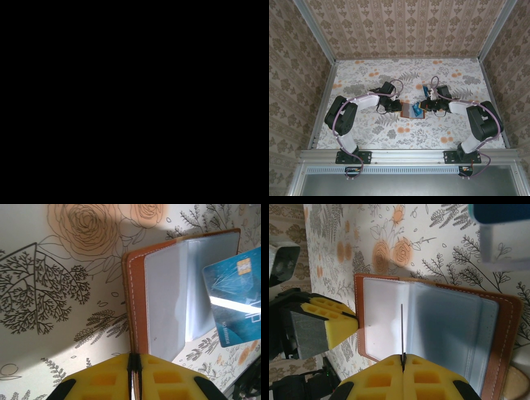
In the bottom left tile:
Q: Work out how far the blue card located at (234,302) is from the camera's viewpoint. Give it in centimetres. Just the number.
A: 12.6
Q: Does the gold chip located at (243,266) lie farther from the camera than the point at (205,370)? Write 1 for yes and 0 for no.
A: 0
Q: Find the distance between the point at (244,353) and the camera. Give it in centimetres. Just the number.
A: 30.4
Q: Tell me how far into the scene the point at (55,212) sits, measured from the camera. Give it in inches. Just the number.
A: 3.0
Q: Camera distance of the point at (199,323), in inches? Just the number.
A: 6.4
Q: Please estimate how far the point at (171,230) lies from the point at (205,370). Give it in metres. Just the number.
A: 0.200
